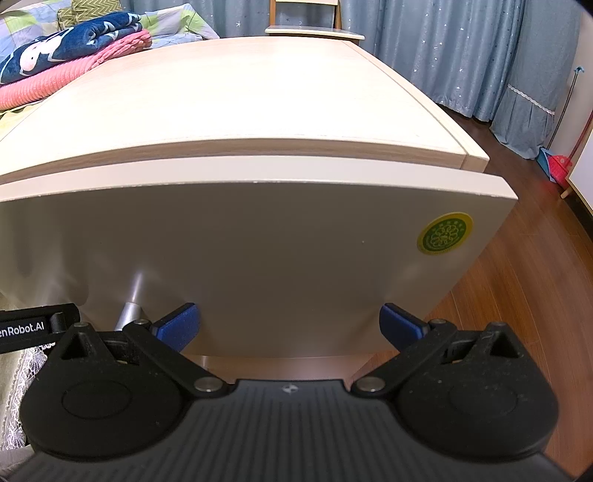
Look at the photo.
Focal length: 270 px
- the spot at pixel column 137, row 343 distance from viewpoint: 7 cm.
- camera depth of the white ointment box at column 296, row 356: White ointment box not visible.
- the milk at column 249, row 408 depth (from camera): Not in frame.
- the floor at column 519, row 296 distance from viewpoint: 60 cm.
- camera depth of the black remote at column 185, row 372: Not in the image.
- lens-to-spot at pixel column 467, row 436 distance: 3 cm.
